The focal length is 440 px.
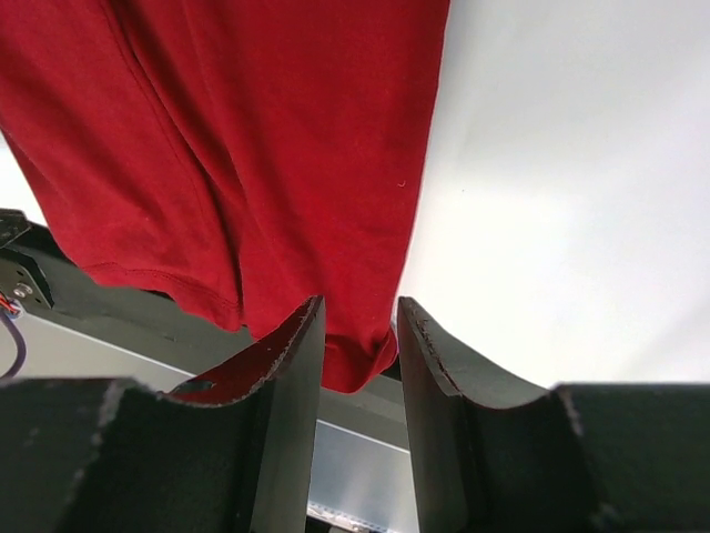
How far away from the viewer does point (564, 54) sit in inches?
6.21

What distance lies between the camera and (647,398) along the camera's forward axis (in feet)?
0.128

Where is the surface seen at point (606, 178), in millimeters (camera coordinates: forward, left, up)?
(187, -111, 39)

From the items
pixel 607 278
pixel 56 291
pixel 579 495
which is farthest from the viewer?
pixel 56 291

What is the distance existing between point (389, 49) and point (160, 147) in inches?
4.98

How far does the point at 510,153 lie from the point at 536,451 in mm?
169

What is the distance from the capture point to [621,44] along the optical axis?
0.151m

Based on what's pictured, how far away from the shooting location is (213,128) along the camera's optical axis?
19.8 centimetres

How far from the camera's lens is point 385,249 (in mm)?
209

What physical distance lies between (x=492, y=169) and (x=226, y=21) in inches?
5.03

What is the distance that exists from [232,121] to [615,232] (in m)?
0.186

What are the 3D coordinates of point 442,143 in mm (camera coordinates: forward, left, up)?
(196, -40, 56)

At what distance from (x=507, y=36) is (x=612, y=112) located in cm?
5.3

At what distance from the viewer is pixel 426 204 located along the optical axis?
0.223m

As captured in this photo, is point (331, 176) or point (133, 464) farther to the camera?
point (331, 176)

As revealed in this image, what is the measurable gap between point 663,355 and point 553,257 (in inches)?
4.15

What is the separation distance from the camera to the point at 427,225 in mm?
232

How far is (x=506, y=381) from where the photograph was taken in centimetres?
8.6

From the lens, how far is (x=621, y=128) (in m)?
0.170

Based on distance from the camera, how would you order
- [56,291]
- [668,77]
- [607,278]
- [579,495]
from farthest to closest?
[56,291], [607,278], [668,77], [579,495]

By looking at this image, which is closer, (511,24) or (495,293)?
(511,24)

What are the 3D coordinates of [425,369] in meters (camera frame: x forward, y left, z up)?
(0.099, -0.016, -0.024)

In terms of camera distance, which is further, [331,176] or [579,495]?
[331,176]
